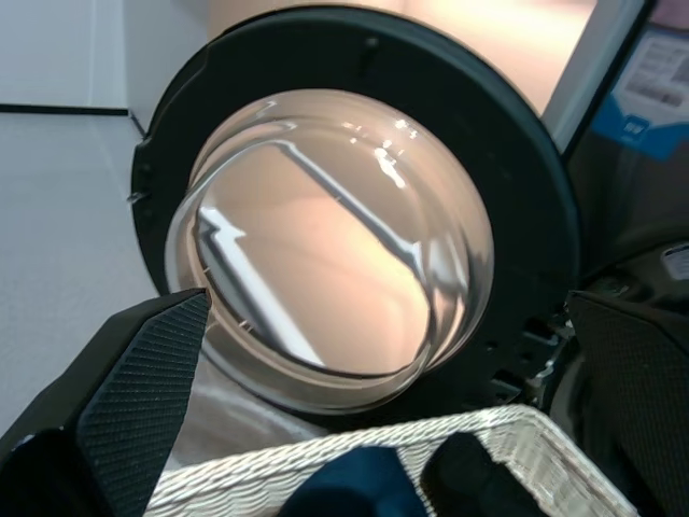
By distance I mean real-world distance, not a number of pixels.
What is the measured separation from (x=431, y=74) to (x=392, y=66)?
0.027 m

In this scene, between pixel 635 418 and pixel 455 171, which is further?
pixel 455 171

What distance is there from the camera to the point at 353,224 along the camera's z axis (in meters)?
0.328

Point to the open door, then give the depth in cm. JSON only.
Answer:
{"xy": [333, 237], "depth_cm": 33.9}

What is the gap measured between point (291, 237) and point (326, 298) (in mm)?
63

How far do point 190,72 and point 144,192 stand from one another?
12.1 centimetres

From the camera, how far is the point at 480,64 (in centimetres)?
26.9

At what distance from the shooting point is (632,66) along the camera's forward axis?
11.61 inches

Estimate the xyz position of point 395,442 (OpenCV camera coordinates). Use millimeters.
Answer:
(39, 132, 306)

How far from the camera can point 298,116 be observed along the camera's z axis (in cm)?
30.8

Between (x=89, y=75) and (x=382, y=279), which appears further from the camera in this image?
(x=89, y=75)

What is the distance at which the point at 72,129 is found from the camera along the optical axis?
53.16 inches

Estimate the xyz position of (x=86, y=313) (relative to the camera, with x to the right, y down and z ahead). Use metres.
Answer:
(-0.480, 0.100, 0.791)

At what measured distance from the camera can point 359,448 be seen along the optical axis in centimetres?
28.8

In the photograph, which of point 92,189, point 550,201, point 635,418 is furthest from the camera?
point 92,189

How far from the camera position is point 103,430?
7.0cm

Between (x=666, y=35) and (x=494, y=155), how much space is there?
135 millimetres

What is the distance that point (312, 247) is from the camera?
0.350 metres
